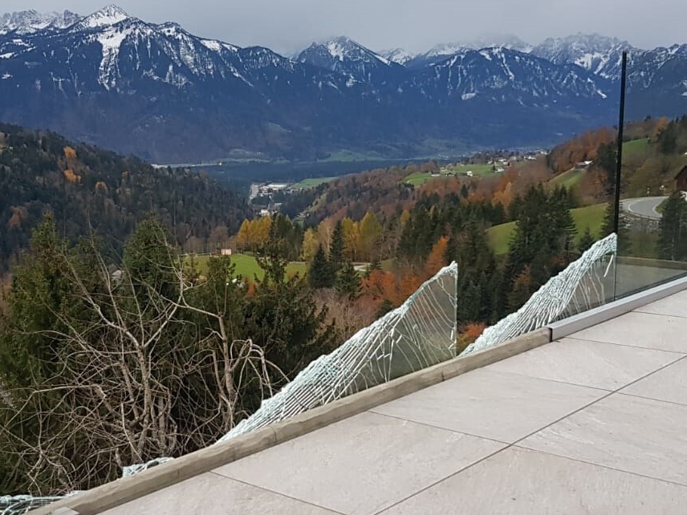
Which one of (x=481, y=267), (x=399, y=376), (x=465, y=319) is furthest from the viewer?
(x=481, y=267)

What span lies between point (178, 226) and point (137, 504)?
16774mm

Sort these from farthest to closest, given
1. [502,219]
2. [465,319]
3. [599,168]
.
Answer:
[502,219] > [465,319] > [599,168]

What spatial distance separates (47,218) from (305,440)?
1846 centimetres

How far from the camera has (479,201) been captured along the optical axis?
64778 millimetres

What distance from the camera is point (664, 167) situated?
784 cm

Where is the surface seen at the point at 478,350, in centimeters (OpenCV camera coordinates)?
(86, 60, 588)

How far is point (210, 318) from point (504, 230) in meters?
42.4

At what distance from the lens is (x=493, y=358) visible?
5836 millimetres

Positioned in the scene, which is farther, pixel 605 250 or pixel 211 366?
pixel 211 366

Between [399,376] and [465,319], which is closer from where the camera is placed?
[399,376]

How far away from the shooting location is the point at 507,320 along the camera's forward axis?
630 centimetres

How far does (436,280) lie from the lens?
218 inches

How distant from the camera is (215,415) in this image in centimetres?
1345

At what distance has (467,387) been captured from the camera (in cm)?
520

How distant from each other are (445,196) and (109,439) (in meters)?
66.5

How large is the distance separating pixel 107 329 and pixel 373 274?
42375 millimetres

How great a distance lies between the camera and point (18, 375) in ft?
61.1

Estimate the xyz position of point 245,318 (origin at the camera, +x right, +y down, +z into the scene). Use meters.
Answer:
(-2.30, 1.41, 21.10)

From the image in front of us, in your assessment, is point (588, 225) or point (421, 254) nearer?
point (588, 225)

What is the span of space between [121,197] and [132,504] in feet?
199

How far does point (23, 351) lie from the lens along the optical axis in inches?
704

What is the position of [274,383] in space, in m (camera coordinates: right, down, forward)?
(-1.40, 2.55, 18.36)
